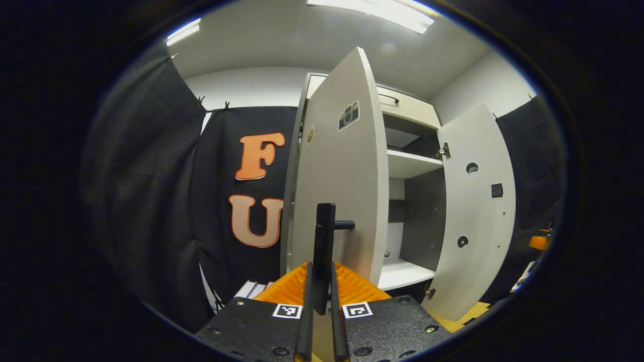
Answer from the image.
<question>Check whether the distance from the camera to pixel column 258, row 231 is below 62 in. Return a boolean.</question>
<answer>true</answer>
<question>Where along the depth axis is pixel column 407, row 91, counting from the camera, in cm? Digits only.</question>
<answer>179.2</answer>
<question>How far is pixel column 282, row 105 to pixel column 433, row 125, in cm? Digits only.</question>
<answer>114.0</answer>
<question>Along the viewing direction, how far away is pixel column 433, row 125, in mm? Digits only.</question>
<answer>468</answer>
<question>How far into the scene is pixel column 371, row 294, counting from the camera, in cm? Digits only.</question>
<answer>7.4</answer>
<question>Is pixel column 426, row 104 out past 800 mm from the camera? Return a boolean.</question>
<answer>false</answer>
